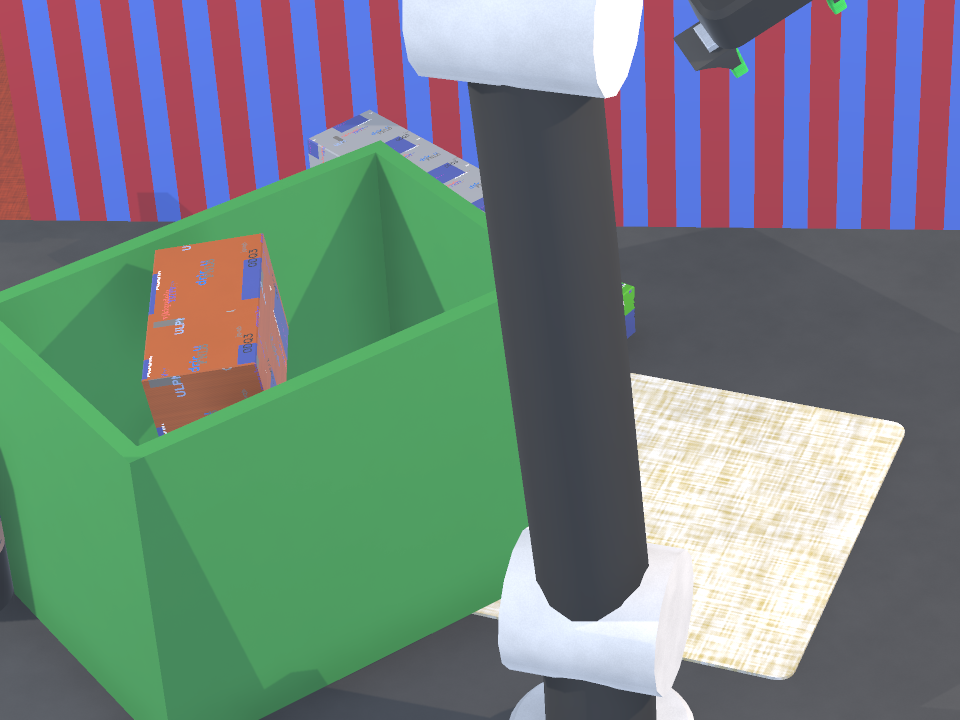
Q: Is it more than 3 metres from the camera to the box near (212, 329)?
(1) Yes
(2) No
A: (2)
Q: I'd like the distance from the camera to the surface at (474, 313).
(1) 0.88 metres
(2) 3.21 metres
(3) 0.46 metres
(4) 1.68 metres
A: (4)
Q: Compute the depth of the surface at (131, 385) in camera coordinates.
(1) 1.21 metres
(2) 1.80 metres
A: (2)
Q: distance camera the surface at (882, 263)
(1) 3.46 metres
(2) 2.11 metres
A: (2)
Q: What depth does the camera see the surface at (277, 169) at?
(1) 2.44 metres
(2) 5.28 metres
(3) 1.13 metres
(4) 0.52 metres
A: (1)
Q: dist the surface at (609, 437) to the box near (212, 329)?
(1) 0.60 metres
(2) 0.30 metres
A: (2)
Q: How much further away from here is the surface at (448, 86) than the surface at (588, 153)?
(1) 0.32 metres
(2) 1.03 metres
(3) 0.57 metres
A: (2)
